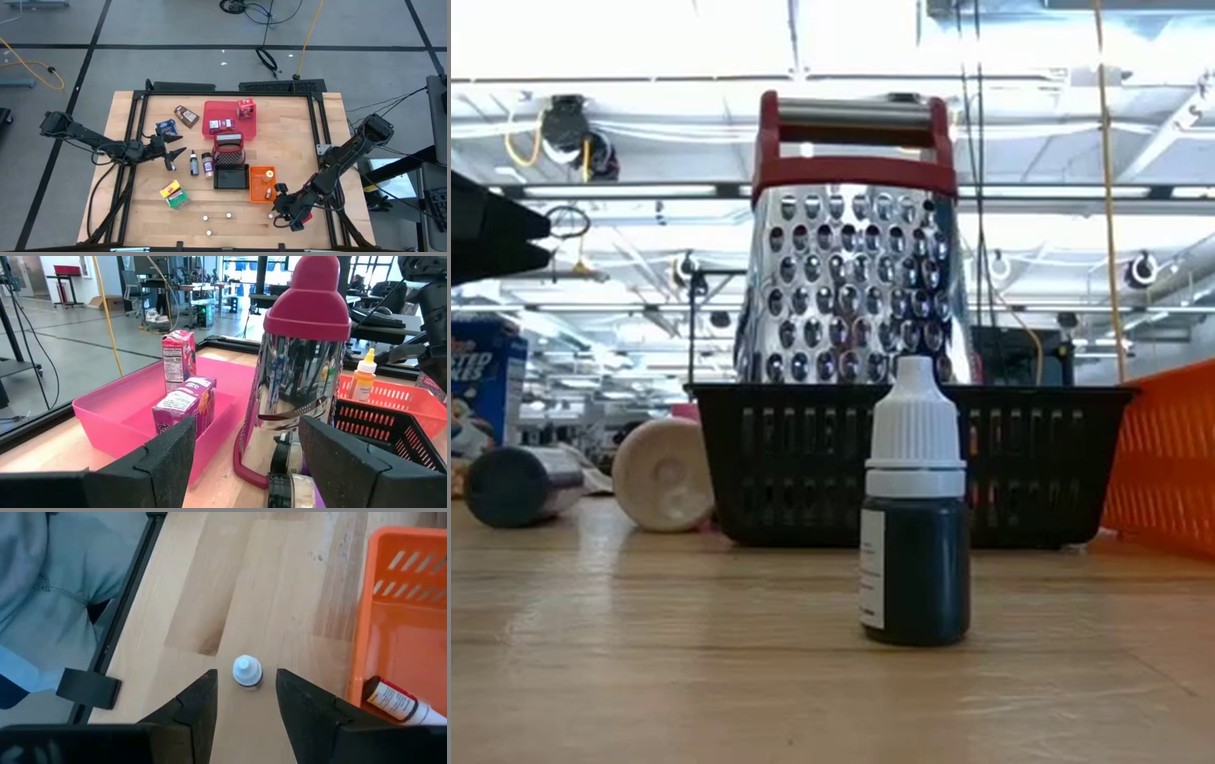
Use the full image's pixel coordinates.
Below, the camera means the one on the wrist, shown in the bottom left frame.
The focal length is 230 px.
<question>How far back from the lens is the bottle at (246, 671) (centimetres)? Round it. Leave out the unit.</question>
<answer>13</answer>
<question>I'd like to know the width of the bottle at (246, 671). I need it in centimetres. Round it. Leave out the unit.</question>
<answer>2</answer>
